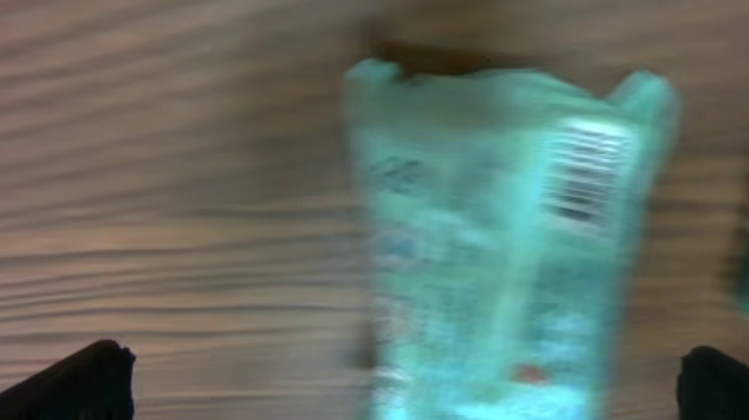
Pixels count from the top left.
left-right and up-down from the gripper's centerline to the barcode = 4 centimetres right / 2 centimetres up
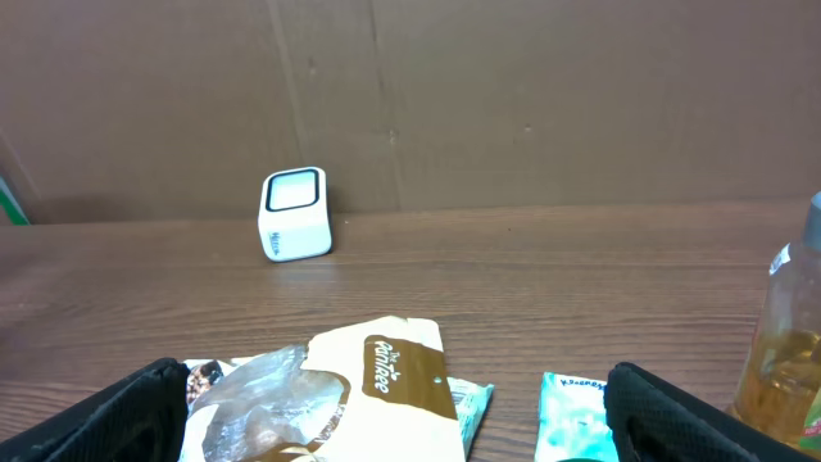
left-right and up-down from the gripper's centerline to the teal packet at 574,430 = 10 centimetres right / 14 centimetres down
